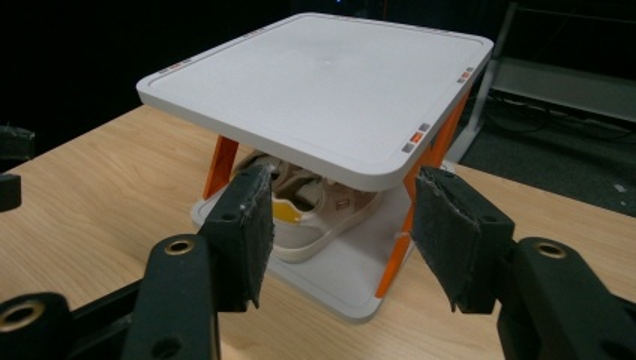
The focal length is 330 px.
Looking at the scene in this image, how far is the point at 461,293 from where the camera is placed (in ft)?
0.25

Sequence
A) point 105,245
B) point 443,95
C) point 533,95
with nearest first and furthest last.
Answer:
point 443,95, point 105,245, point 533,95

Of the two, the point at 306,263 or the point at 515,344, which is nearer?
the point at 515,344

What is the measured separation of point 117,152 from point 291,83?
1.217 feet

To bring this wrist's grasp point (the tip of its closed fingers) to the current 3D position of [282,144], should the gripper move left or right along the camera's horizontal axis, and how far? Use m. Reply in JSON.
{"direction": "left", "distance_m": 0.030}

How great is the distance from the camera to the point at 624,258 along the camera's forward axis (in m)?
0.33

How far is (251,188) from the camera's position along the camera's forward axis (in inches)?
3.32

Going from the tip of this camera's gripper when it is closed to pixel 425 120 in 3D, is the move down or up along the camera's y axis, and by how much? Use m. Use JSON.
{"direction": "up", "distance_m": 0.045}

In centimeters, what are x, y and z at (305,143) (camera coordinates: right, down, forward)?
(-0.7, -2.2, 20.0)

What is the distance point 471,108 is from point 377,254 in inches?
67.73

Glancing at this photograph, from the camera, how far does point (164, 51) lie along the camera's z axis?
1.16 metres

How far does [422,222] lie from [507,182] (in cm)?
38.8

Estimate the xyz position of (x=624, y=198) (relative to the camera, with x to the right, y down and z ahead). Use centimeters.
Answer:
(118.1, 7.3, 124.5)

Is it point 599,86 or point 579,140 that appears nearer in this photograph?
point 599,86

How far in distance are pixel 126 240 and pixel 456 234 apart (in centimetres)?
38.9

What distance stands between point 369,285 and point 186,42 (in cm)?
123.7

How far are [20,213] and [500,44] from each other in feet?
5.50

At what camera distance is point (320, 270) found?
31.9 cm

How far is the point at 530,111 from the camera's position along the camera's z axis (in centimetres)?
174.9

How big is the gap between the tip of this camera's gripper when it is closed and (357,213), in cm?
24.4

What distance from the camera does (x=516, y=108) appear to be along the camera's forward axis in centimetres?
178.1

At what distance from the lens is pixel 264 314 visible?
0.973 feet

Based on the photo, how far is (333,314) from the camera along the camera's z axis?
0.29 metres

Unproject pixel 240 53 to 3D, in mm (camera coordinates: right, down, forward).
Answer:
(-79, -130, 334)

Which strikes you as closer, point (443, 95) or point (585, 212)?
point (443, 95)

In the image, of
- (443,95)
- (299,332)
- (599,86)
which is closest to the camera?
(443,95)

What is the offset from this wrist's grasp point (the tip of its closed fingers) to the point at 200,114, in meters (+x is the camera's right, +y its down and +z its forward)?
(-0.094, -0.054, 0.123)
